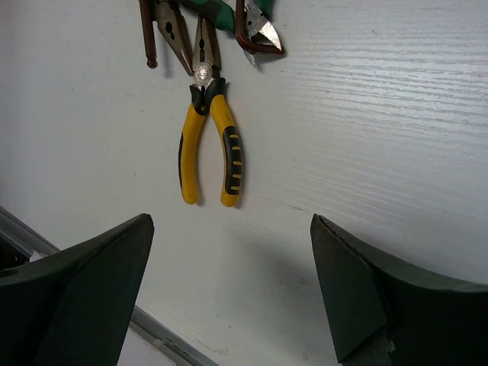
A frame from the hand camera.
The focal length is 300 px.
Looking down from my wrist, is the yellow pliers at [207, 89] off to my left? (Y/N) Y.
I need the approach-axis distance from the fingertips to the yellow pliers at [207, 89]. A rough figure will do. 0.12 m or so.
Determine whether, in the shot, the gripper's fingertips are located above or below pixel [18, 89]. In the shot, the gripper's fingertips are below pixel [18, 89].
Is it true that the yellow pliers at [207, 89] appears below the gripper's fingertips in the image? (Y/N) N.
